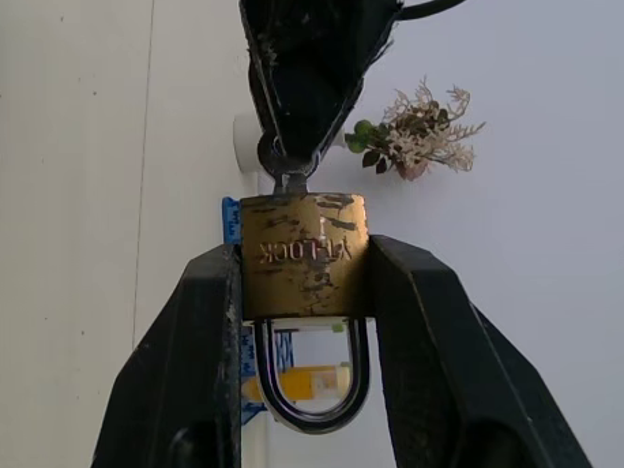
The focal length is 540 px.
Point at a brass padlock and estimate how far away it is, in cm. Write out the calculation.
Position in the image: (304, 242)
Edge pixels: (303, 193), (306, 318)
Size in the image = √((306 - 303)² + (318 - 193)²) = 125 px
Actual size ≈ 2.3 cm
Depth = focal length · actual size / size in the image = 540 · 2.3 / 125 = 9.9 cm
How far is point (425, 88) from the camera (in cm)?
72.2
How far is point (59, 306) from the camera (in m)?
0.236
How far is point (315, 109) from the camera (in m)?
0.103
